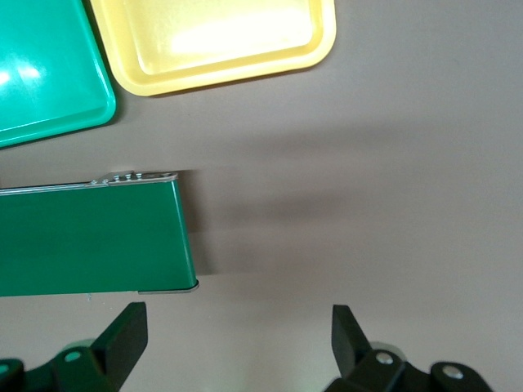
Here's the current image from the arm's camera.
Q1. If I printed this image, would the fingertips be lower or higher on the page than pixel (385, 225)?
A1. Lower

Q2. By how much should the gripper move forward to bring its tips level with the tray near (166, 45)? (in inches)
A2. 9.9in

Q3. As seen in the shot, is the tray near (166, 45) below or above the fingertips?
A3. Above

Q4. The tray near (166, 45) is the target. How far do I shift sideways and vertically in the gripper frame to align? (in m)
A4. Left 0.107m, then up 0.220m

